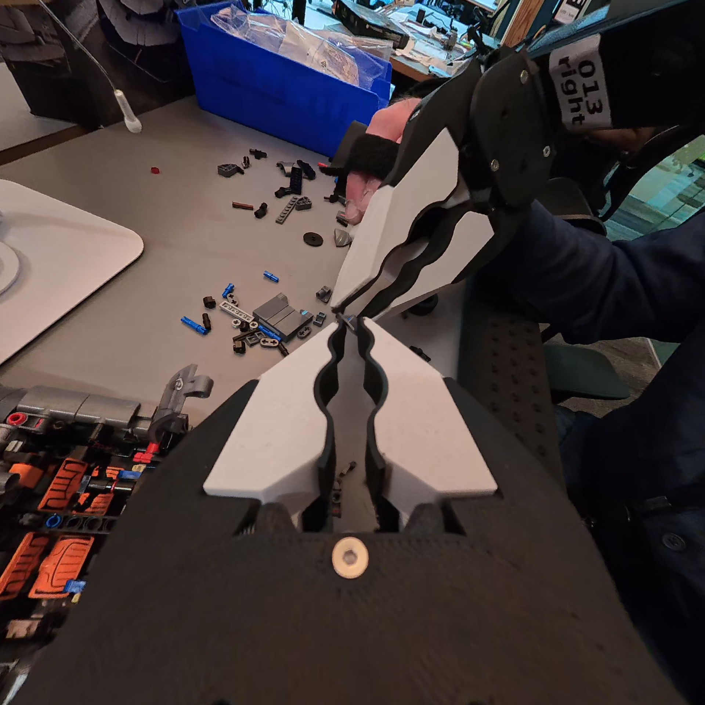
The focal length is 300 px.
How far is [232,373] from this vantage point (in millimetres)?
240

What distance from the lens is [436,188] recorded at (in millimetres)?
152

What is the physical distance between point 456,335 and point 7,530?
35.1 centimetres

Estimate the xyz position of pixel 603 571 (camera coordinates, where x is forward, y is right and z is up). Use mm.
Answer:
(51, 43, -38)

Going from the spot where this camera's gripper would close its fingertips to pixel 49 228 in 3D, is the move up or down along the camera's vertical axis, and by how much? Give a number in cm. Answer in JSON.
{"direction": "up", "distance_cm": 9.6}

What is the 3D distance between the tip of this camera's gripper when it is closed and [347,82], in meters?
0.455

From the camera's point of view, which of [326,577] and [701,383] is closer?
[326,577]

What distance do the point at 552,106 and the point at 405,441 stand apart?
0.671 feet

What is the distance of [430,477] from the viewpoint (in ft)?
0.215

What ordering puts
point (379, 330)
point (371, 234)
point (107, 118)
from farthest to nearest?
point (107, 118), point (371, 234), point (379, 330)

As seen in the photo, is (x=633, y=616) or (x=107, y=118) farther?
(x=107, y=118)

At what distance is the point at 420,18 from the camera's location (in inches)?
78.08

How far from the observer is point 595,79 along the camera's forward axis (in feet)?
0.440

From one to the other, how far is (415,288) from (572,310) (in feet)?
0.954

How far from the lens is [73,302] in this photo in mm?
233

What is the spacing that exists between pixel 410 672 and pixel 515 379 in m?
0.298

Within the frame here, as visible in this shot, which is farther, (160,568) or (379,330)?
(379,330)

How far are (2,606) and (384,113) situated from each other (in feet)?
0.969

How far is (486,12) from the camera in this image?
4258mm

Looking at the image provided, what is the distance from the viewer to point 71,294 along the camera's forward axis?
0.773 feet

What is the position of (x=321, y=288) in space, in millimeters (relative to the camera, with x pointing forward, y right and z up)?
(320, -33, 70)

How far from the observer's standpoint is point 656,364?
1735 millimetres

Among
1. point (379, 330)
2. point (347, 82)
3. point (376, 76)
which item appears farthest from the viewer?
point (376, 76)

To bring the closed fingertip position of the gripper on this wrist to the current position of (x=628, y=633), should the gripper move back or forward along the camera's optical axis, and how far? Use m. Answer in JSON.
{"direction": "back", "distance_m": 0.107}

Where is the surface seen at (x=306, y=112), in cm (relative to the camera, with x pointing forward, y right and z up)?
(44.2, -6.9, 35.8)

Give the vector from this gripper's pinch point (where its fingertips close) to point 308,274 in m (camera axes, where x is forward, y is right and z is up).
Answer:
(0.174, -0.048, 0.071)

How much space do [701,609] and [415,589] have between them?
1.176ft
